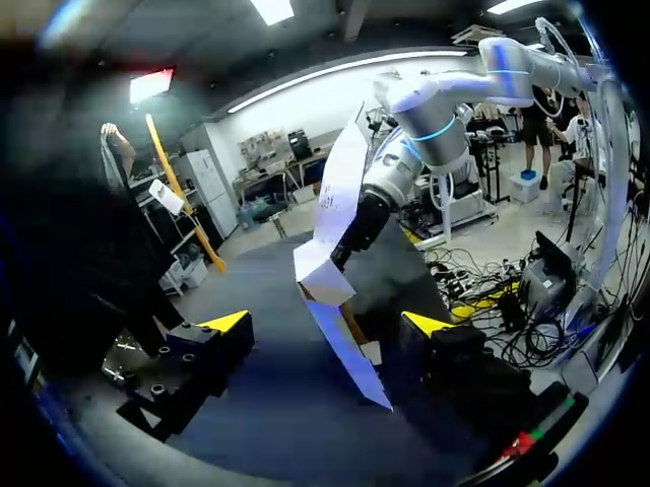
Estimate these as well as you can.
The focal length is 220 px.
[request] What's the depth to point column 299, row 180? A rough figure will do.
[reply] about 14 ft
[request] Which is more close to camera, point column 192, row 97 or point column 234, row 180?
[reply] point column 192, row 97
[request] please estimate depth for point column 504, row 293
A rough figure will do.
[reply] about 3 ft
[request] Depth estimate for point column 173, row 303, please. A rough figure will do.
[reply] about 8 ft
[request] Which one is less deep in the scene, point column 197, row 240 or point column 303, row 336?
[reply] point column 303, row 336
[request] Estimate the real-world distance between point column 192, row 97 and point column 234, row 180. A rough figure will do.
[reply] about 7 ft
